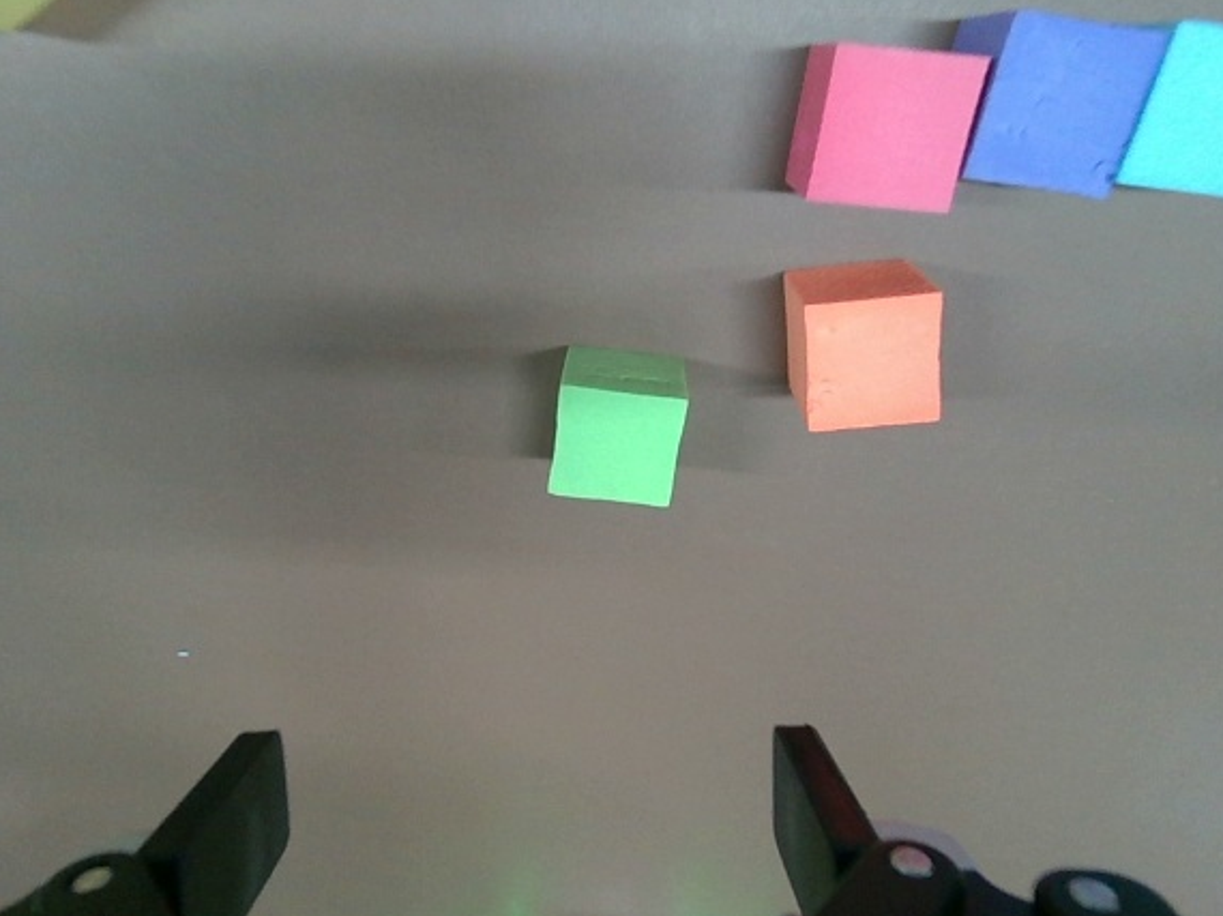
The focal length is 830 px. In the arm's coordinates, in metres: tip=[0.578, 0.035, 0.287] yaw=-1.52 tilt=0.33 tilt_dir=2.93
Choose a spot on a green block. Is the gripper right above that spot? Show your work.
Green block: at (621, 400)
Where the gripper would land: (608, 313)
Offset right in the image ≈ 0.009 m
Offset up in the image ≈ -0.023 m
Image right, in the arm's axes = (cos(yaw), sin(yaw)) = (cos(-1.52), sin(-1.52)) = (0.051, -0.999)
Image up, in the arm's axes = (-sin(yaw), cos(yaw)) = (0.999, 0.051)
Move = offset right × image right + offset up × image up = 0.009 × (0.051, -0.999) + (-0.023) × (0.999, 0.051) = (-0.023, -0.010) m
Goal = tip + move = (0.578, 0.035) + (-0.023, -0.010) = (0.555, 0.025) m
Length of the move = √((-0.023)² + (-0.010)²) = 0.025 m
Lined up (within 0.02 m)? 0.025 ≥ 0.02, so no
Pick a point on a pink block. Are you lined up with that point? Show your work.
Pink block: at (885, 116)
Where the gripper would land: (608, 313)
Offset right in the image ≈ 0.112 m
Offset up in the image ≈ 0.099 m
Image right, in the arm's axes = (cos(yaw), sin(yaw)) = (cos(-1.52), sin(-1.52)) = (0.051, -0.999)
Image up, in the arm's axes = (-sin(yaw), cos(yaw)) = (0.999, 0.051)
Move = offset right × image right + offset up × image up = 0.112 × (0.051, -0.999) + 0.099 × (0.999, 0.051) = (0.105, -0.107) m
Goal = tip + move = (0.578, 0.035) + (0.105, -0.107) = (0.683, -0.072) m
Length of the move = √(0.105² + (-0.107)²) = 0.150 m
Lined up (within 0.02 m)? 0.150 ≥ 0.02, so no
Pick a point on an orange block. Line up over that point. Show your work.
Orange block: at (865, 320)
Where the gripper would land: (608, 313)
Offset right in the image ≈ 0.116 m
Offset up in the image ≈ 0.015 m
Image right, in the arm's axes = (cos(yaw), sin(yaw)) = (cos(-1.52), sin(-1.52)) = (0.051, -0.999)
Image up, in the arm's axes = (-sin(yaw), cos(yaw)) = (0.999, 0.051)
Move = offset right × image right + offset up × image up = 0.116 × (0.051, -0.999) + 0.015 × (0.999, 0.051) = (0.021, -0.115) m
Goal = tip + move = (0.578, 0.035) + (0.021, -0.115) = (0.599, -0.080) m
Length of the move = √(0.021² + (-0.115)²) = 0.117 m
Lined up before moving (within 0.02 m)? 0.117 ≥ 0.02, so no
